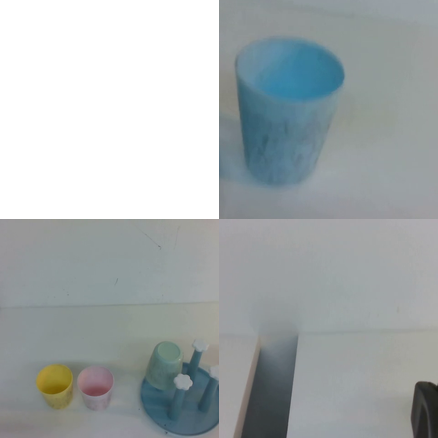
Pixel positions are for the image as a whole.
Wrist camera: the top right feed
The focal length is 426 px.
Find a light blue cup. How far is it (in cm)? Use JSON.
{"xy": [289, 108], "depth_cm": 27.3}
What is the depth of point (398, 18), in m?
0.599
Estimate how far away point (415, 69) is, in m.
0.511
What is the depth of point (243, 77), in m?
0.279
